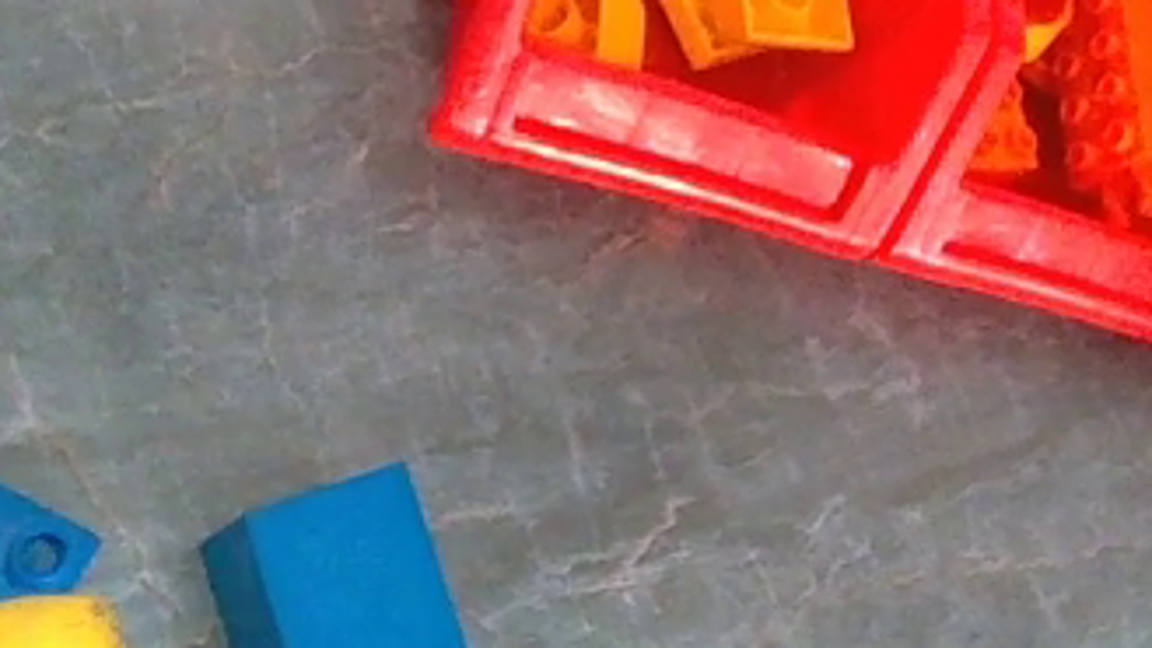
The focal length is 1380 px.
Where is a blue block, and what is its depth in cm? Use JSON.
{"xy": [341, 618], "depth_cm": 24.4}
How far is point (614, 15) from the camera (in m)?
0.34
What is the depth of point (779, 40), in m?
0.35
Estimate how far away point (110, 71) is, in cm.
29.0
